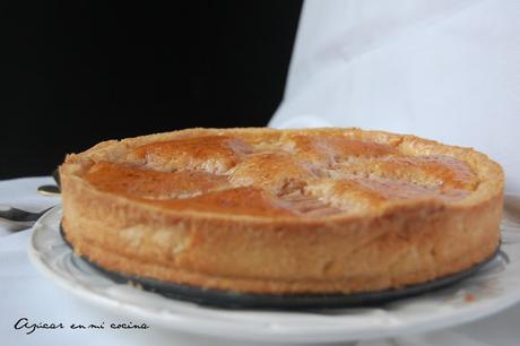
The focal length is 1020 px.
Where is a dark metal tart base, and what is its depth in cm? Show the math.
Pixel: (280, 300)
Edges: (63, 239), (487, 262)
Span in the image = sqrt((487 - 63)^2 + (262 - 239)^2) = 425 px
Real span: about 22.2 cm
Depth = focal length * real span / span in the image = 1020 * 22.2 / 425 = 53.3 cm
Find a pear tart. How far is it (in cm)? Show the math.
Pixel: (284, 209)
Edges: (63, 206), (501, 213)
Span in the image = sqrt((501 - 63)^2 + (213 - 206)^2) = 438 px
Real span: about 24.7 cm
Depth = focal length * real span / span in the image = 1020 * 24.7 / 438 = 57.5 cm
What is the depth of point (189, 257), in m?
0.540
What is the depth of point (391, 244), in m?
0.543
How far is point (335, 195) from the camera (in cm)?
60.0
